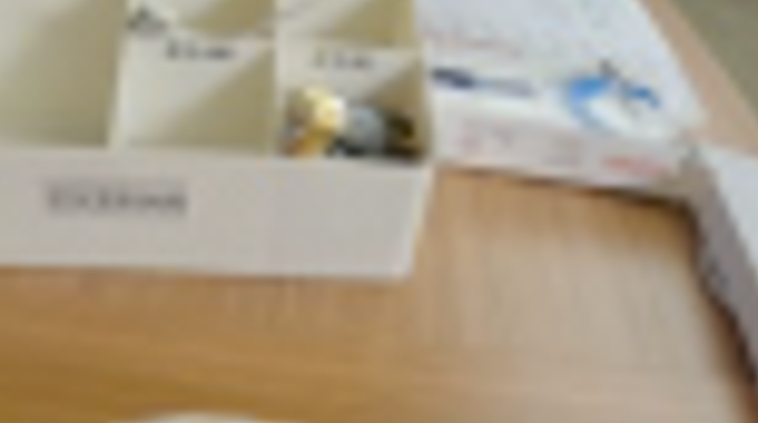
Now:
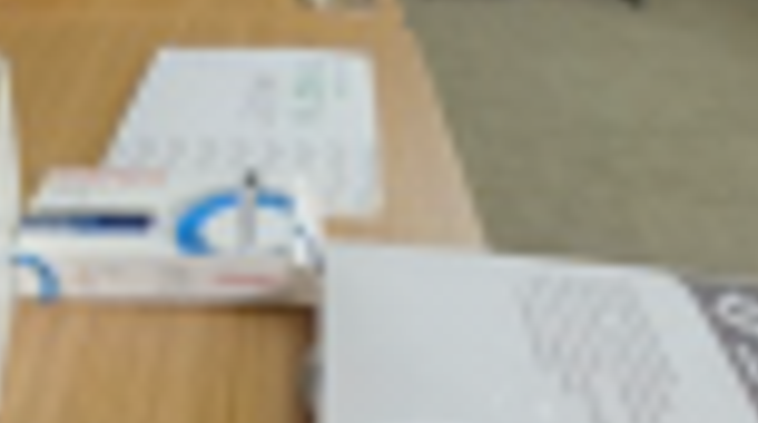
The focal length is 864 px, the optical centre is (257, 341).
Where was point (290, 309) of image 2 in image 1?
[668, 203]
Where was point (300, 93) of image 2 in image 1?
[583, 1]
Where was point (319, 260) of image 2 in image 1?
[700, 157]
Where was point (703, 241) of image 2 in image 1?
out of view
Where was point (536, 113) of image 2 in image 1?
hidden
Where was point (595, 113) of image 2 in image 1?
hidden
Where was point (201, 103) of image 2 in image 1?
out of view
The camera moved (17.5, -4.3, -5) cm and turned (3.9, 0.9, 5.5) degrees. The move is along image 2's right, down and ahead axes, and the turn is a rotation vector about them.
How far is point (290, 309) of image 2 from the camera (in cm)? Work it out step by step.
Match in image 1: (668, 203)
Lens distortion: too large to triangulate
Depth by eye ≈ 45.5 cm
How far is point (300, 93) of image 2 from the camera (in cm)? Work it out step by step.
Match in image 1: (583, 1)
Lens distortion: too large to triangulate
Depth by eye ≈ 64.4 cm
